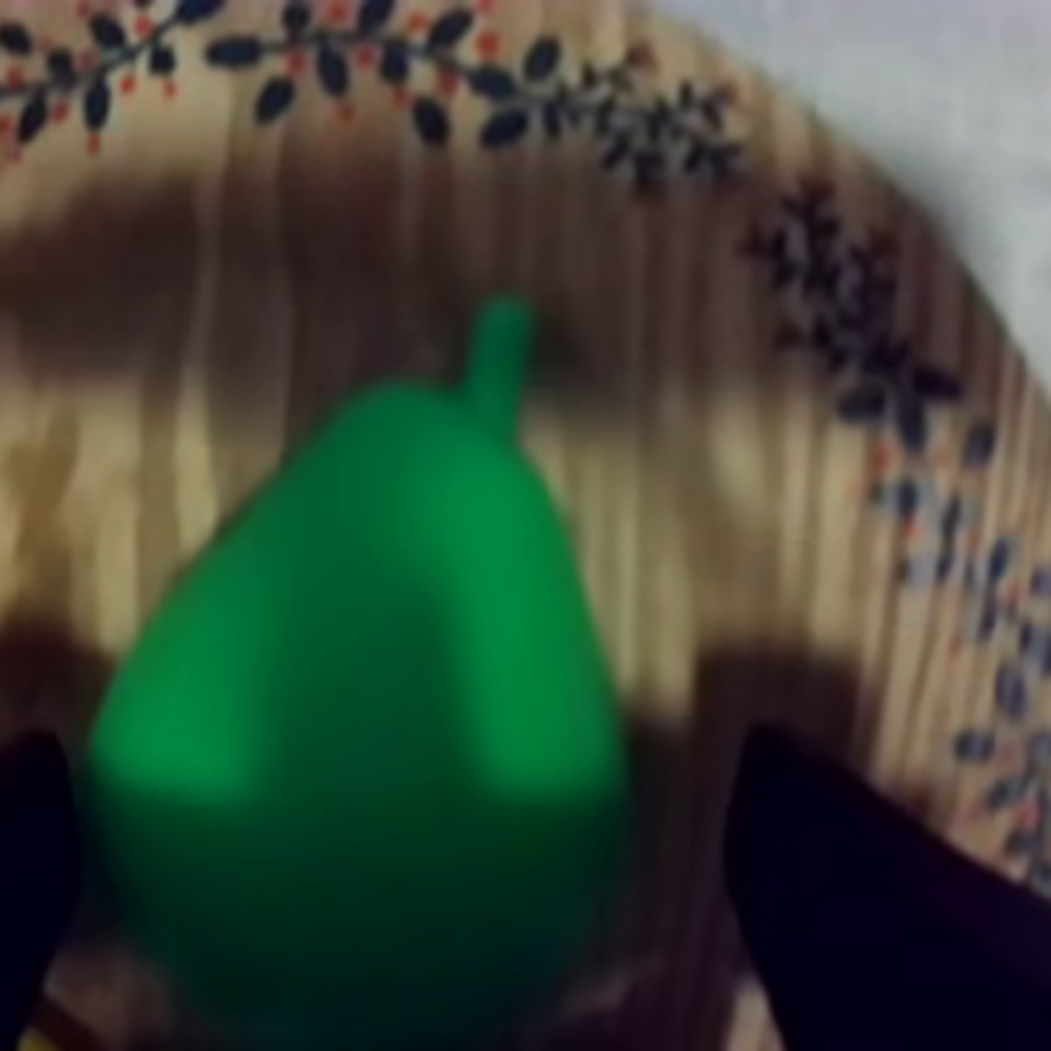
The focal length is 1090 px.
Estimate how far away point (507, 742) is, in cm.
11.5
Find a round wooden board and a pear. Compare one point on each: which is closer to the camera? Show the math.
Round wooden board: pixel (311, 336), depth ≈ 15.3 cm
Pear: pixel (370, 730), depth ≈ 11.2 cm
Depths: 11.2 < 15.3
Closer to the camera: pear
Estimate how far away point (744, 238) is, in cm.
14.2
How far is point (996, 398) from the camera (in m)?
0.14
